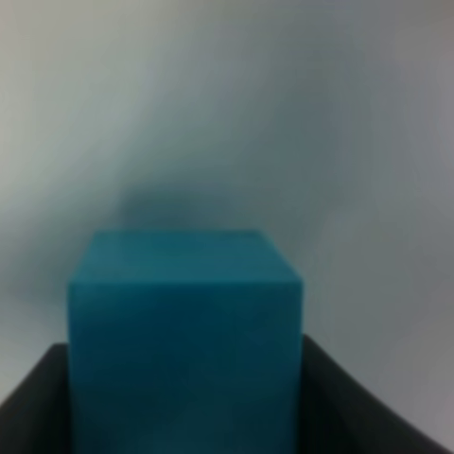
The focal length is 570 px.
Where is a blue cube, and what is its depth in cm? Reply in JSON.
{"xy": [185, 319], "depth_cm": 10.0}
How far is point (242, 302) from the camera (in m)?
0.101
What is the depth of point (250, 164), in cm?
14.4
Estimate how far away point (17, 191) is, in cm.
13.8
